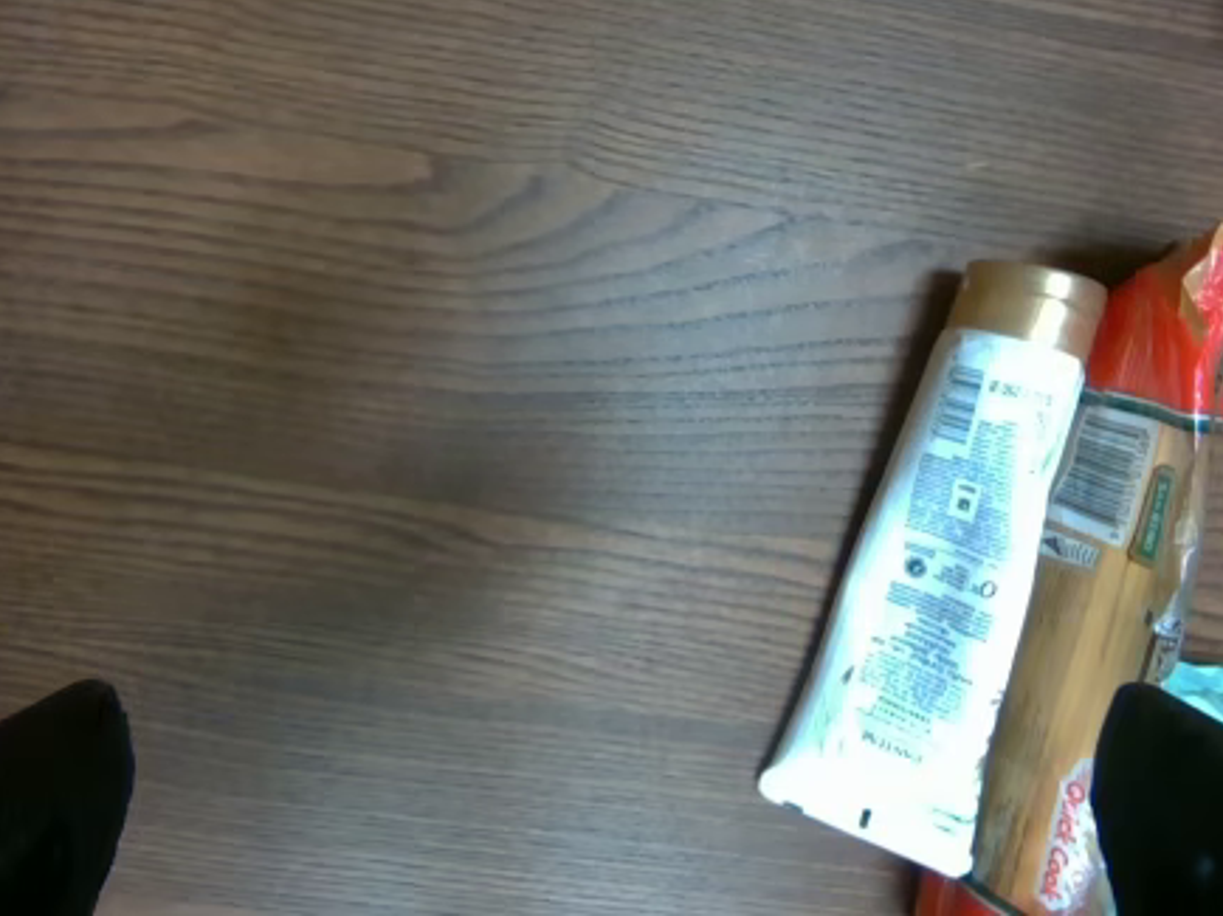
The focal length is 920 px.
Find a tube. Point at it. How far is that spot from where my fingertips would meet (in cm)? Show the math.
Where the fingertips would meet: pixel (588, 735), depth ≈ 9.5 cm
Tube: pixel (872, 770), depth ≈ 32.9 cm
Forward = object depth - fingertip depth = 32.9 - 9.5 = 23.4 cm
Right of the fingertips ≈ 10.0 cm
Down from the fingertips ≈ 9.6 cm
Distance = sqrt(forward^2 + right^2 + down^2) = sqrt(23.4^2 + 10.0^2 + 9.6^2) = 27.2 cm
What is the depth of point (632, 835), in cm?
35.0
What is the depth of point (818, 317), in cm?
34.2
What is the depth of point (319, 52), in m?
0.321
